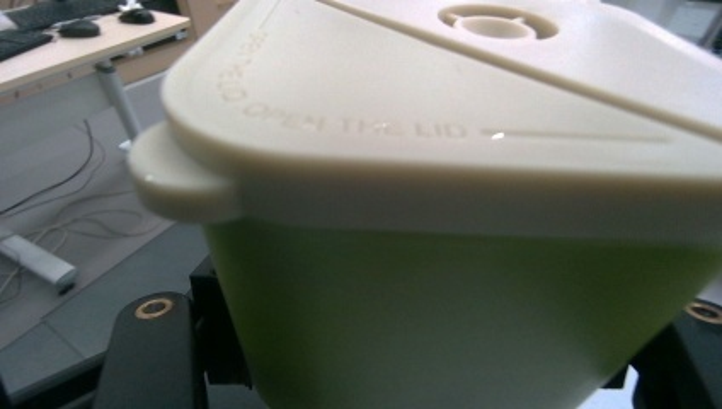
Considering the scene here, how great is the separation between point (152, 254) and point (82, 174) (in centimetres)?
177.3

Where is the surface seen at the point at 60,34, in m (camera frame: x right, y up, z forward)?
(-0.849, 0.479, 1.035)

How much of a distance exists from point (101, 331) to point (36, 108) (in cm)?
152.6

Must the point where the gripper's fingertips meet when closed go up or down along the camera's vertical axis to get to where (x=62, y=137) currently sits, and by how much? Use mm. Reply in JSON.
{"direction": "up", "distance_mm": 343}

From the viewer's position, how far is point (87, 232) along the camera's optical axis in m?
1.352

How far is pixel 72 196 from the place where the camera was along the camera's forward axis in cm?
149.9

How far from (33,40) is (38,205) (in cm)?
77.2

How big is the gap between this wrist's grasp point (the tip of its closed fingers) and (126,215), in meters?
1.597

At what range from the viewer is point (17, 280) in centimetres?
115.8

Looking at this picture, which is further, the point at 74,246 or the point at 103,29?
the point at 74,246

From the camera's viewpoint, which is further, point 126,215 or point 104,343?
point 126,215

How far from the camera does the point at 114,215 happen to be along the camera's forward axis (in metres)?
1.420

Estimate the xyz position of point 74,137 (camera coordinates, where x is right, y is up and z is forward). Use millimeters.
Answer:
(-1425, 336, 1817)

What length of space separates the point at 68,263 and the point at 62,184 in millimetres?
503

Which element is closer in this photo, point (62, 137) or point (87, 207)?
point (87, 207)

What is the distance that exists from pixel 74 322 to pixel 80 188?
5.583 feet

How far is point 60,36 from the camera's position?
3.391ft

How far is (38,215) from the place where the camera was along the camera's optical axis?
1412mm

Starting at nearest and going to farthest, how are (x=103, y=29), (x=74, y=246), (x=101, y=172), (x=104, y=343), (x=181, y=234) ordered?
1. (x=104, y=343)
2. (x=181, y=234)
3. (x=103, y=29)
4. (x=74, y=246)
5. (x=101, y=172)

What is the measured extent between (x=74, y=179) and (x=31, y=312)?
2.319ft

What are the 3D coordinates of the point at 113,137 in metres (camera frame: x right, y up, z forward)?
(-1.229, 0.335, 1.817)

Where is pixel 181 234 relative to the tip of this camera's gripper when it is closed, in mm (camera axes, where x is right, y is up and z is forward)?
(-123, -11, 118)

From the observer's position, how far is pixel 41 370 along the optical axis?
0.168 metres

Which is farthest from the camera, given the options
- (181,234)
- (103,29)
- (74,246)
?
(74,246)

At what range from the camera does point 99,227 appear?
1.373 meters

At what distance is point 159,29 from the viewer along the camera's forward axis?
3.576 ft
